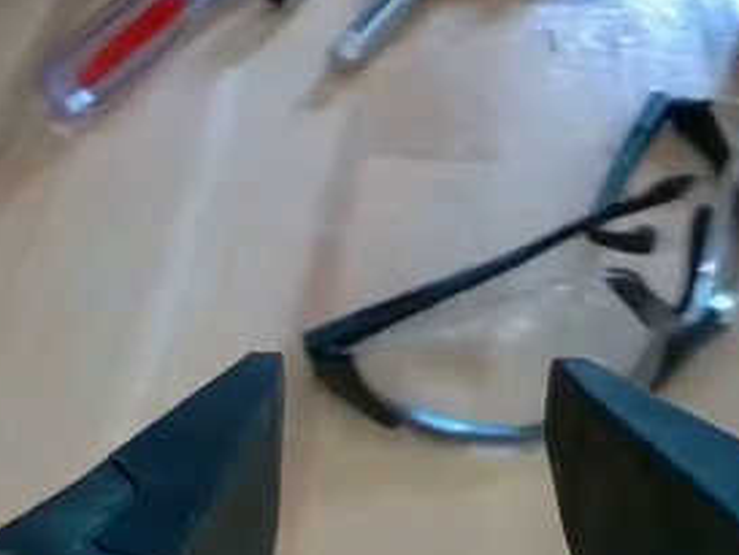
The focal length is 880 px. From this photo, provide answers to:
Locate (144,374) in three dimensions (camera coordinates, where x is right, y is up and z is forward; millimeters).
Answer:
(-60, -26, 229)

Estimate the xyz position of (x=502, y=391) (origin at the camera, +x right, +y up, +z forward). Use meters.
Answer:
(0.033, -0.028, 0.224)

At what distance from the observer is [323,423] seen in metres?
0.219

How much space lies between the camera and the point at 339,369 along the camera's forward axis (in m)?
0.220

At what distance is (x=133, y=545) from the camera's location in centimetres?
6.1

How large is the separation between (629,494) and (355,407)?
0.141m

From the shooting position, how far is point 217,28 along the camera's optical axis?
31.9 cm

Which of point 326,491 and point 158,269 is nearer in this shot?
point 326,491

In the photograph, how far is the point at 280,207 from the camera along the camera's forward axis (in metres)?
0.264

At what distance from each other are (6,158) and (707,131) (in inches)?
8.74

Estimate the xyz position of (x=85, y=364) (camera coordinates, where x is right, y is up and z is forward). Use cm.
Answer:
(-7.6, -2.3, 23.1)

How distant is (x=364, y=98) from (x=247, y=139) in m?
0.042

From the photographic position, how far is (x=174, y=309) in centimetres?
24.2

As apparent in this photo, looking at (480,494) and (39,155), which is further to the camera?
(39,155)

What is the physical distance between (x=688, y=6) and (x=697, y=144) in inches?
2.87

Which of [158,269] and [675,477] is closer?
[675,477]

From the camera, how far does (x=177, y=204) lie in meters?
0.266

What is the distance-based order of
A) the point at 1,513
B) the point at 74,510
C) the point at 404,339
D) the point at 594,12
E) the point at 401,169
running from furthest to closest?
the point at 594,12, the point at 401,169, the point at 404,339, the point at 1,513, the point at 74,510

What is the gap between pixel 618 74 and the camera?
11.65 inches

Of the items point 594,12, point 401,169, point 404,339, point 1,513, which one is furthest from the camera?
point 594,12

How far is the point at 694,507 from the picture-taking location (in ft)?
0.231

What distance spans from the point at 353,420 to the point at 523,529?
4.7cm

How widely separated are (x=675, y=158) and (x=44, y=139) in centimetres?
20.2
